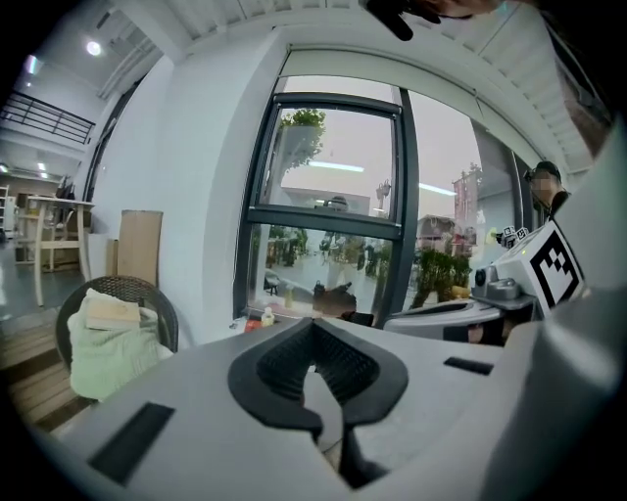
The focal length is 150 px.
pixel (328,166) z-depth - 806 millimeters
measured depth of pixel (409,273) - 710 millimeters
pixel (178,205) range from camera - 540 millimeters
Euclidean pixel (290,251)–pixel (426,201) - 934 millimeters
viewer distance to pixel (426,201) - 777 millimeters
